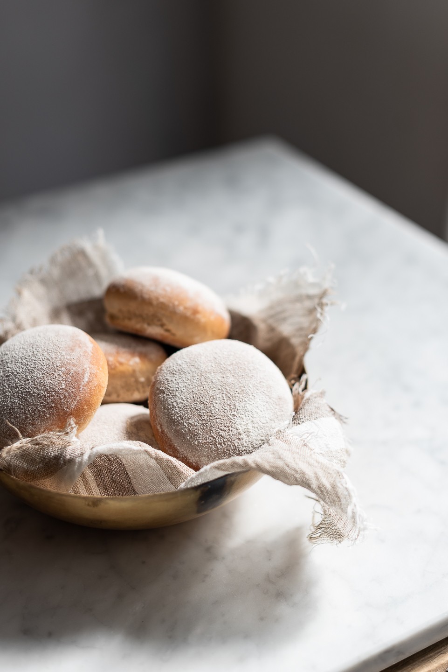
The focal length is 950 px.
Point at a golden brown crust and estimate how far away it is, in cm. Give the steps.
Position in the image: (166, 308)
Opposite edges: (105, 294), (229, 322)
Apparent size = sqrt((229 - 105)**2 + (322 - 294)**2) = 127 px
Physical size ~ 9.4 cm
Distance from the camera = focal length * physical size / apparent size = 950 * 9.4 / 127 = 70.3 cm
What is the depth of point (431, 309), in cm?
87.2
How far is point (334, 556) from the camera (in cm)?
62.2
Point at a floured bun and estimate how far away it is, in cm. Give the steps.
Position in the image: (217, 402)
Opposite edges: (152, 419), (287, 384)
Apparent size = sqrt((287 - 152)**2 + (419 - 384)**2) = 139 px
Physical size ~ 9.0 cm
Distance from the camera = focal length * physical size / apparent size = 950 * 9.0 / 139 = 61.5 cm
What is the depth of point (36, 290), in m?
0.777
